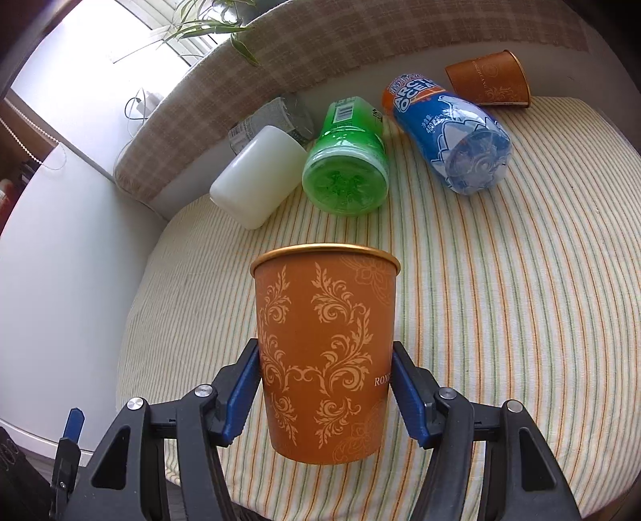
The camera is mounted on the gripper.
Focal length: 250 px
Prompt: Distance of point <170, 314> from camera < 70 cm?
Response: Yes.

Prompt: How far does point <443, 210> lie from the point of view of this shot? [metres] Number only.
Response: 0.158

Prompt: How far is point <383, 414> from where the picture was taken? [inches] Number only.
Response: 3.5

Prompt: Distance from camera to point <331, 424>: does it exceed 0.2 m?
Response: No.

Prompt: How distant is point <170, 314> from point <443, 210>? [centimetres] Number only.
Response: 33.4

